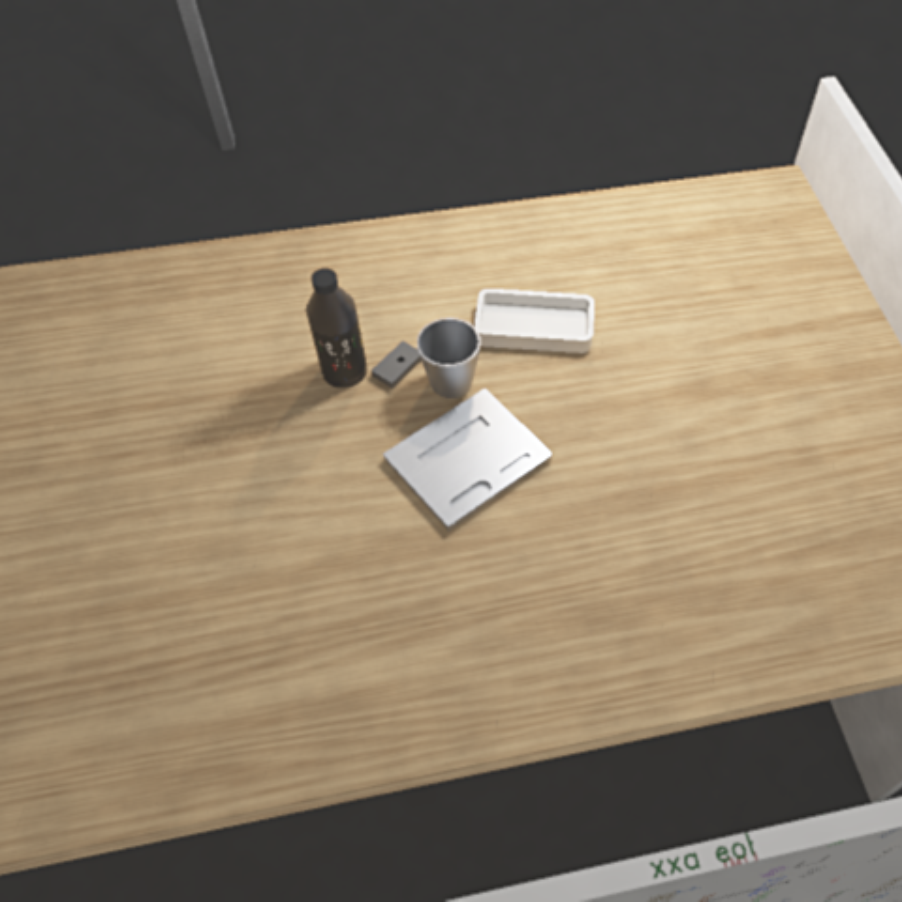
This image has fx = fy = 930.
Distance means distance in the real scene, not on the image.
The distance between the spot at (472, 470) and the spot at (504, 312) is 263 millimeters.
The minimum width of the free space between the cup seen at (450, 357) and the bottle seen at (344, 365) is 72 millimeters.
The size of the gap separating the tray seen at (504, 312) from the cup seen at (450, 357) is 40 millimeters.
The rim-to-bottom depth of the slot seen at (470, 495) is 6 millimeters.
